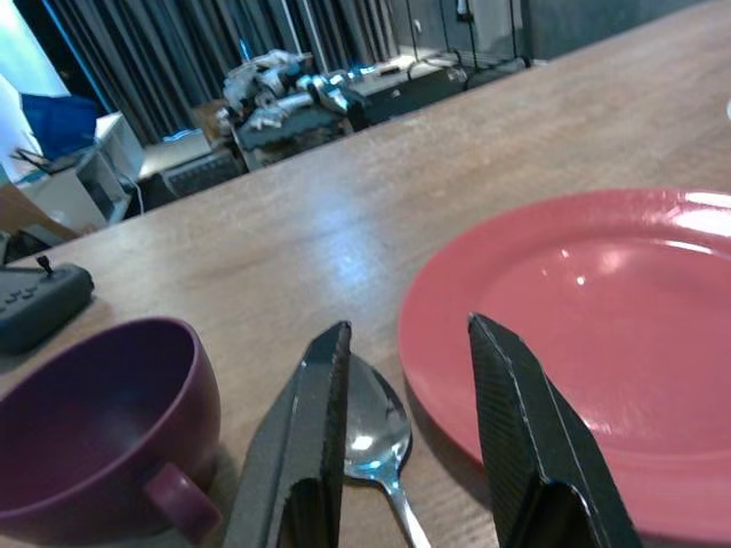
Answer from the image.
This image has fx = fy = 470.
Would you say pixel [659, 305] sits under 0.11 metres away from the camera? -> No.
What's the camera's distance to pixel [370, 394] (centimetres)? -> 20.5 centimetres.
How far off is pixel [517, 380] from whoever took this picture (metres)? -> 0.080 metres.
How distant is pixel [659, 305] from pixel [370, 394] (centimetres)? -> 14.4 centimetres.
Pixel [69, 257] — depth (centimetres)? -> 51.3 centimetres.
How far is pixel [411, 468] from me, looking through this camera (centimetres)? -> 18.3 centimetres.
